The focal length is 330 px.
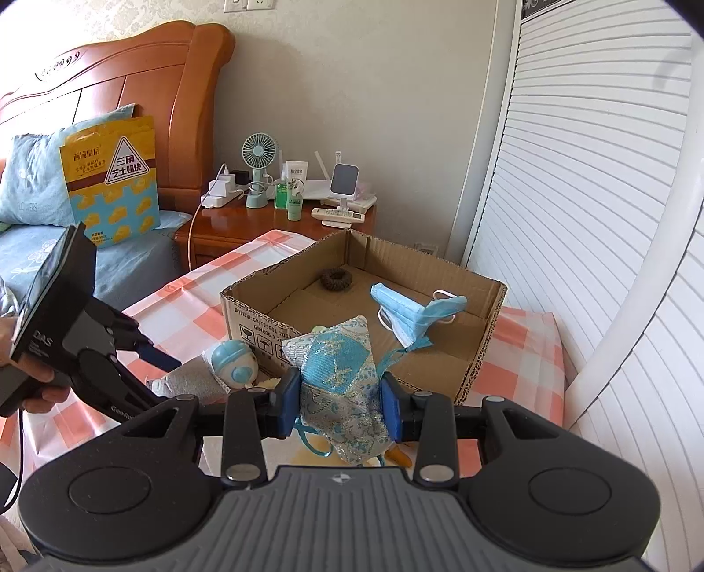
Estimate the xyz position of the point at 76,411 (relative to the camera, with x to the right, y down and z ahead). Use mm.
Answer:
(-280, 117, 245)

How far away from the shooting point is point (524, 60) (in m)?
0.586

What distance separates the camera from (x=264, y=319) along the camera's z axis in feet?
0.947

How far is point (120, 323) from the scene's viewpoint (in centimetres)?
25.9

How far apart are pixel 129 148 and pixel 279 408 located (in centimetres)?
79.2

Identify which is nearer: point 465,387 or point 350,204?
point 465,387

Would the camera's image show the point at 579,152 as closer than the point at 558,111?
Yes

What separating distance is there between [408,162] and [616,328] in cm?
81.8

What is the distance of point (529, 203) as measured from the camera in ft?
1.999

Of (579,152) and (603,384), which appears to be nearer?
(603,384)

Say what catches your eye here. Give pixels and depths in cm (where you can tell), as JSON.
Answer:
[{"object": "wooden nightstand", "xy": [281, 224]}, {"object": "yellow bag", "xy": [112, 180], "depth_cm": 59.9}, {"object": "open cardboard box", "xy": [481, 346]}]

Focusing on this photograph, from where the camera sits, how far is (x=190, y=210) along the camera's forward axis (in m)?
0.860

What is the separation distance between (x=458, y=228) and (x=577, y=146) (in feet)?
1.989

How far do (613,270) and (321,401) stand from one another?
16.87 inches

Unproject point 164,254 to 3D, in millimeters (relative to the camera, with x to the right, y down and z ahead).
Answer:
(-431, -113, 709)

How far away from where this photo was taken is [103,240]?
65.2 centimetres

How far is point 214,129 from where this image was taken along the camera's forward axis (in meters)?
0.923

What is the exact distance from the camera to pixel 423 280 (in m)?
0.456
